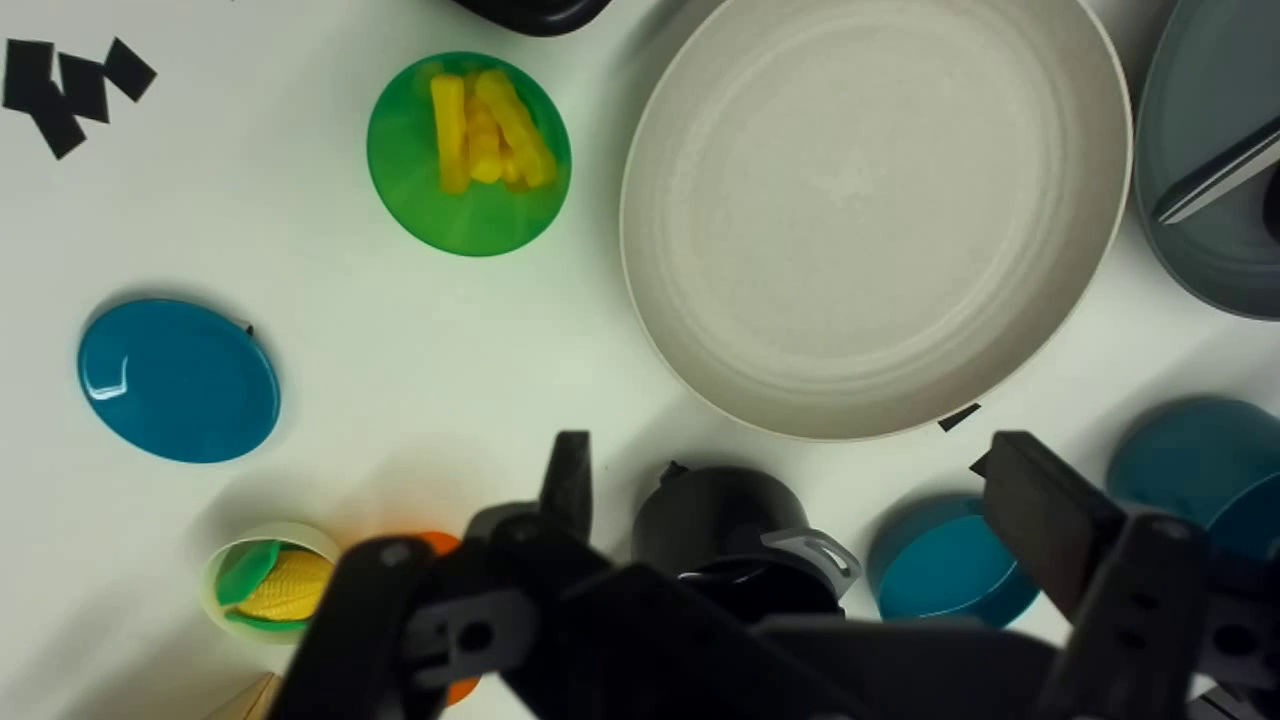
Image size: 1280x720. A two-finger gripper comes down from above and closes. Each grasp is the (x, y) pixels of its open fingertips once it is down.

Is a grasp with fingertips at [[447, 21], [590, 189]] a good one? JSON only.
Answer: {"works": true}

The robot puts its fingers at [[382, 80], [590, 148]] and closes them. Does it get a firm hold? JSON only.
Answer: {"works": true}

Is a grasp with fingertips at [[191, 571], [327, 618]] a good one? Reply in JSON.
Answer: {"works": true}

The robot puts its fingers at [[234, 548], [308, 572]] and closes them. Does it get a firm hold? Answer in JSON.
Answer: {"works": false, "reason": "too_narrow"}

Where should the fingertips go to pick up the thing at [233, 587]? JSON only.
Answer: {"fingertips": [[204, 539], [335, 581]]}

